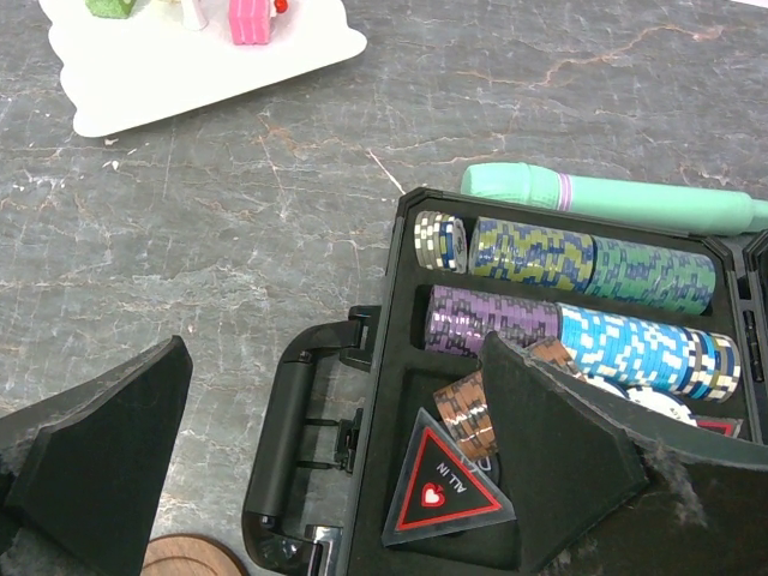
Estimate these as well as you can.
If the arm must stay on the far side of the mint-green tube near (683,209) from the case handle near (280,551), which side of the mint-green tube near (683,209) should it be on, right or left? right
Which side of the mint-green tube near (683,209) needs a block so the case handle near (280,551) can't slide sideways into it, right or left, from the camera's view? left
